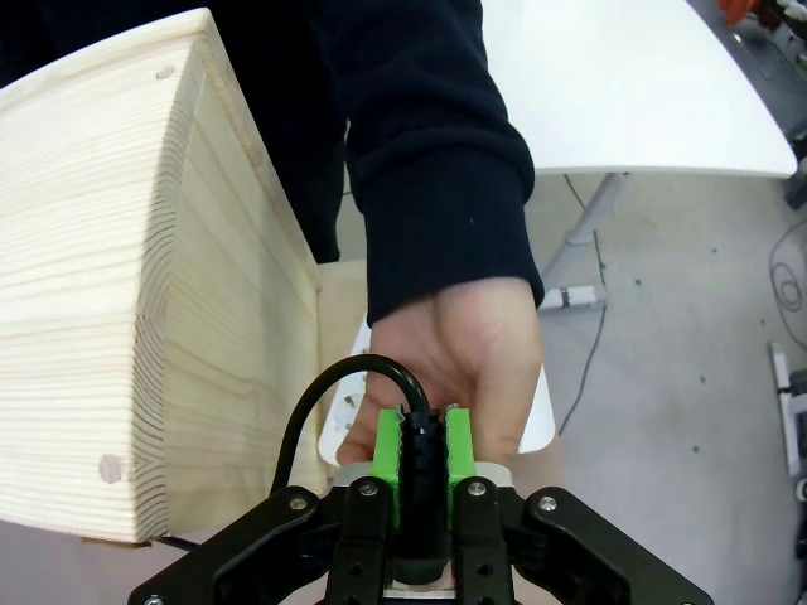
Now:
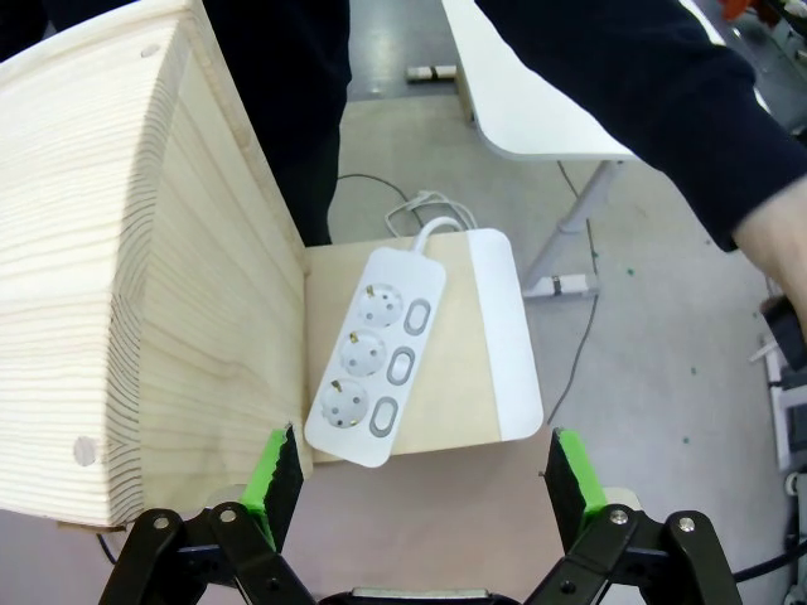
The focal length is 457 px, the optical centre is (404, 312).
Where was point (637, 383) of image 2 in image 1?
[646, 393]
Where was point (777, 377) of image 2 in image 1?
[786, 383]
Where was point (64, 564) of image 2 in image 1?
[76, 578]
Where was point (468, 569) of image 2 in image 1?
hidden
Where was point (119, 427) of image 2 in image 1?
[144, 445]
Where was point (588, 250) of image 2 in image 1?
[595, 261]
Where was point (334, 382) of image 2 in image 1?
[347, 397]
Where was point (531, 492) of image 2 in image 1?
hidden
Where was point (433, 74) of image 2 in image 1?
hidden
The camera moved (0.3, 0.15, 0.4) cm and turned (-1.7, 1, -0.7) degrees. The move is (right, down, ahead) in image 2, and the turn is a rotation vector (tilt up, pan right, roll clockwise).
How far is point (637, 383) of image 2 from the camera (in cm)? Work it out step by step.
Match in image 1: (646, 393)
Lens distortion: too large to triangulate
Depth ≈ 133.8 cm
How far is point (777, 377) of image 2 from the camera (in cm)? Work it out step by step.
Match in image 1: (786, 383)
Lens distortion: too large to triangulate
Depth ≈ 132.2 cm
